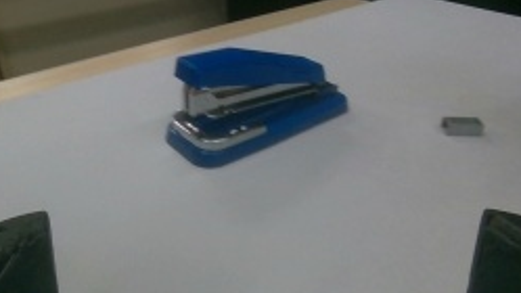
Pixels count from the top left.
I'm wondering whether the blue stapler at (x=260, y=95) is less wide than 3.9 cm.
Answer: no
